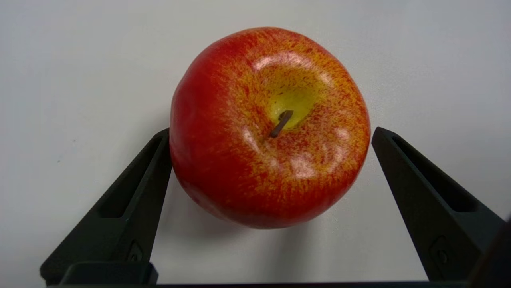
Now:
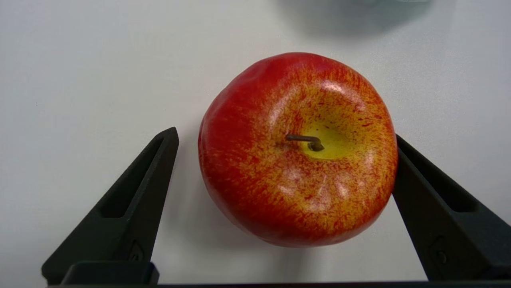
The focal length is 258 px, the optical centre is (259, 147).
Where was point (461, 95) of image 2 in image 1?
[422, 44]
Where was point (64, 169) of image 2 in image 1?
[21, 61]
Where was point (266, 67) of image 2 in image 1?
moved
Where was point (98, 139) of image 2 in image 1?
[60, 37]
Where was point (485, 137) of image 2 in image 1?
[443, 82]
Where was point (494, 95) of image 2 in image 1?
[452, 47]
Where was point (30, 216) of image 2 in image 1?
out of view
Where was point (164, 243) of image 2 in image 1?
[119, 141]
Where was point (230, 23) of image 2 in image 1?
out of view
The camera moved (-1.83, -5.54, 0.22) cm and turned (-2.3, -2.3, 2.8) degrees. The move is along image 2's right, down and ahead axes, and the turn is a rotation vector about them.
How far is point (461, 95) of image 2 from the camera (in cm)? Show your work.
Match in image 1: (422, 44)
Lens distortion: small
With the camera's turn undone = (422, 44) rotated by (2.3, 2.3, -2.8) degrees = (434, 20)
Shift in y = 20 − 95 = -75 px
Pixels from centre = 20 − 147 = -127 px
Depth = (focal length × move down − pixels from centre × move ahead) ÷ shift = (258 × (-5.54) − (-127) × 0.22) ÷ (-75) = (-1429.32 − (-27.94)) ÷ (-75) = -1401.38 ÷ (-75) = 18.7 cm
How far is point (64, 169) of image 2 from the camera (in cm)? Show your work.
Match in image 1: (21, 61)
Lens distortion: small
With the camera's turn undone = (21, 61) rotated by (2.3, 2.3, -2.8) degrees = (33, 64)
Shift in y = 64 − 169 = -105 px
Pixels from centre = 64 − 147 = -83 px
Depth = (focal length × move down − pixels from centre × move ahead) ÷ shift = (258 × (-5.54) − (-83) × 0.22) ÷ (-105) = (-1429.32 − (-18.26)) ÷ (-105) = -1411.06 ÷ (-105) = 13.4 cm
